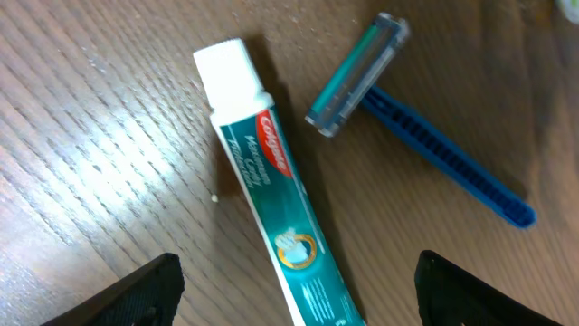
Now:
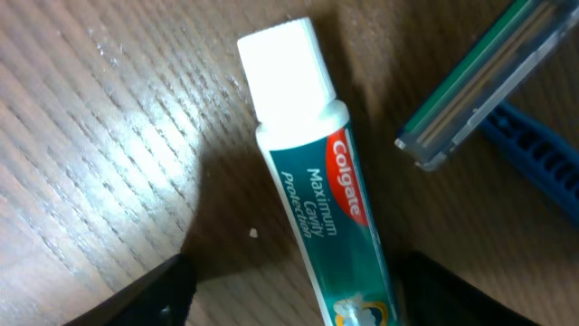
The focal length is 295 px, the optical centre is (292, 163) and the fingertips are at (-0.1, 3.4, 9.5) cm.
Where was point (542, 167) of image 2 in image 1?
[409, 134]
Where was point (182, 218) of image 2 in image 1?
[158, 189]
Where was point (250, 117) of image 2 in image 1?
[206, 107]
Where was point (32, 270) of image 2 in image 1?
[30, 244]
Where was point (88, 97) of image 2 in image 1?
[81, 98]
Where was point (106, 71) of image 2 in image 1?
[96, 78]
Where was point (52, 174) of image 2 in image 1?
[51, 160]
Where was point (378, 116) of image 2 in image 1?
[298, 104]
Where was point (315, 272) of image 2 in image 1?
[259, 215]
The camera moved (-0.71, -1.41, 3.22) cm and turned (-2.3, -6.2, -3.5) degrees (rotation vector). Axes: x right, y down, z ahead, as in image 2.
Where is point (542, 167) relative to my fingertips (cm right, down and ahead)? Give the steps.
In image 1: (409, 134)
Lens distortion: small
Corrected for the turn = (409, 134) rotated by (2.3, 6.2, 3.5) degrees = (450, 129)
Disparity in x = 450 − 542 = -92 px
Pixels from centre = 450 − 292 = 158 px
Depth = (focal length × move right − pixels from centre × move ahead) / disparity = (295 × (-0.71) − 158 × 3.22) / (-92) = (-209.45 − 508.76) / (-92) = -718.21 / (-92) = 7.8 cm
Right of the camera = (x − centre x) × depth / focal length = (542 − 292) × 7.8 / 295 = 6.6 cm
Down from the camera = (y − centre y) × depth / focal length = (167 − 163) × 7.8 / 295 = 0.1 cm
Offset = (right, down, depth) − fingertips = (6.6, 0.1, 7.8) − (-0.1, 3.4, 9.5) = (6.7, -3.3, -1.7) cm
Would closing now pinch that exact spot? no
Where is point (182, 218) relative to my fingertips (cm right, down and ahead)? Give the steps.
In image 1: (158, 189)
Lens distortion: small
Corrected for the turn = (158, 189) rotated by (2.3, 6.2, 3.5) degrees = (194, 169)
Disparity in y = 169 − 218 = -49 px
Pixels from centre = 169 − 163 = 6 px
Depth = (focal length × move down − pixels from centre × move ahead) / disparity = (295 × (-1.41) − 6 × 3.22) / (-49) = (-415.95 − 19.32) / (-49) = -435.27 / (-49) = 8.9 cm
Right of the camera = (x − centre x) × depth / focal length = (182 − 292) × 8.9 / 295 = -3.3 cm
Down from the camera = (y − centre y) × depth / focal length = (218 − 163) × 8.9 / 295 = 1.7 cm
Offset = (right, down, depth) − fingertips = (-3.3, 1.7, 8.9) − (-0.1, 3.4, 9.5) = (-3.2, -1.7, -0.6) cm
Would closing now pinch that exact spot? maybe
